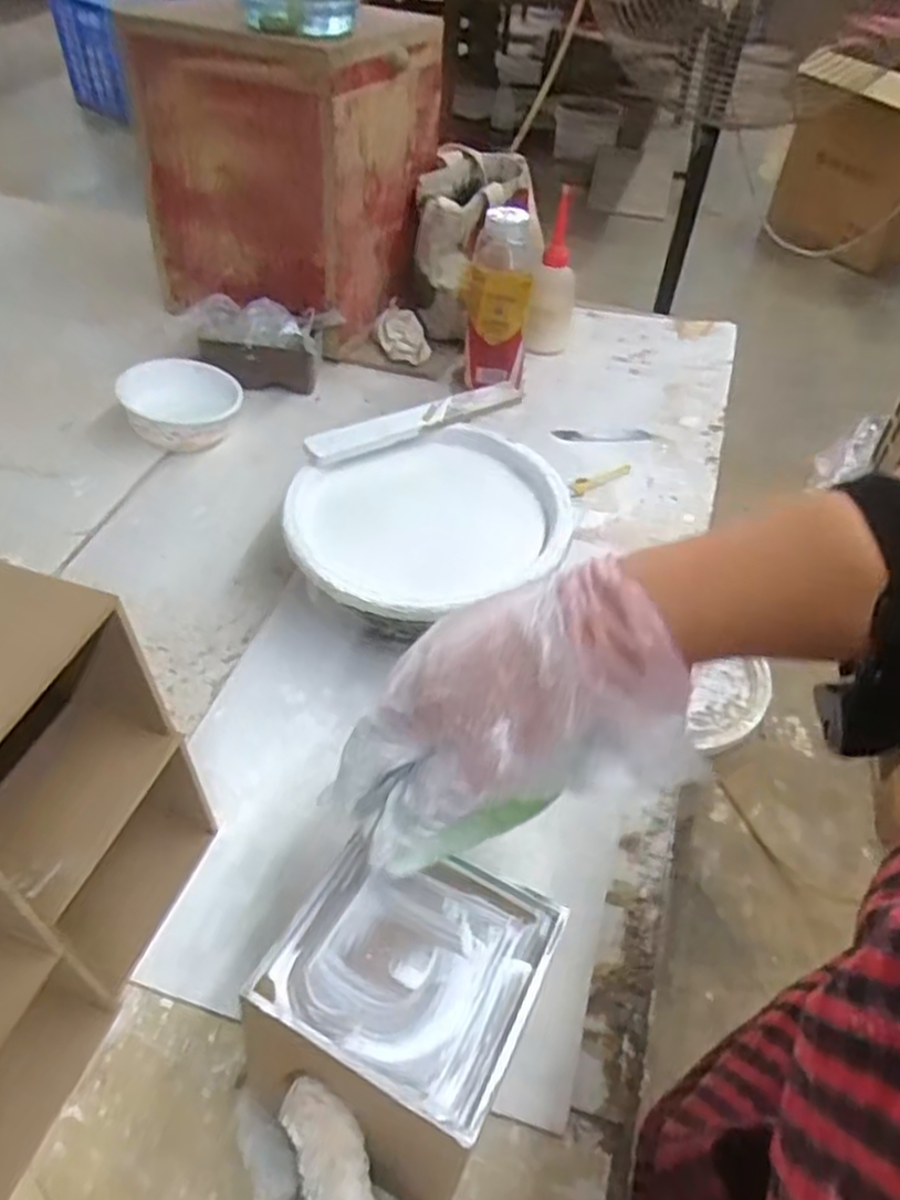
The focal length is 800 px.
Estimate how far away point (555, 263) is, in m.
0.907
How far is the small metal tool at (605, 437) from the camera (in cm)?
85.7
